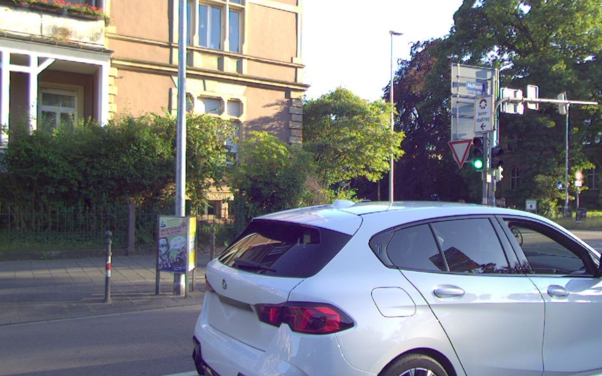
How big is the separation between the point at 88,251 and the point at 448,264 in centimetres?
1099

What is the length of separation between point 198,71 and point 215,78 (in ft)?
2.20

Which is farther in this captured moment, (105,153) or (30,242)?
(105,153)

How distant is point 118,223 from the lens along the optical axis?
572 inches

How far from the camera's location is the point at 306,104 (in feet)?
70.3

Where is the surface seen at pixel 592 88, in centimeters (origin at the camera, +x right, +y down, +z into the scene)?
(2651, -868, 4615)

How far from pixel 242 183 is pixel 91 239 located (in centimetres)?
401

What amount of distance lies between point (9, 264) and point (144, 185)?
14.8 ft

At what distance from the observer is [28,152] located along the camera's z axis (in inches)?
504

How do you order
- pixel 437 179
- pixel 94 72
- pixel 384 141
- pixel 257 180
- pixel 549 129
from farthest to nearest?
pixel 437 179
pixel 549 129
pixel 384 141
pixel 94 72
pixel 257 180

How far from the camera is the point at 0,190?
13133mm

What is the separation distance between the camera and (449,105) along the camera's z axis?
19.4 m

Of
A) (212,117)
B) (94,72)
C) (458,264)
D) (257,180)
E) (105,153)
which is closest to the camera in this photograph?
(458,264)

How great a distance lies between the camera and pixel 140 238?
14045mm

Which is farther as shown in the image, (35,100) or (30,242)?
(35,100)

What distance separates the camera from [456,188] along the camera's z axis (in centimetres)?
7125

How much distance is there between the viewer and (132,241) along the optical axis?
1379 cm

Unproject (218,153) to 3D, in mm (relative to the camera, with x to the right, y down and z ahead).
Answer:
(-2498, -1018, 15924)

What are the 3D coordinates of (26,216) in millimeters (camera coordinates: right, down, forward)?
(-6913, 686, 13497)

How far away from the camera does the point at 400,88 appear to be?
6158cm

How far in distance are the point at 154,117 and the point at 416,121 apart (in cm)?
5275

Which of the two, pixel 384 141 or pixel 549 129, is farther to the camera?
pixel 549 129

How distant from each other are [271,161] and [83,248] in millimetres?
5137
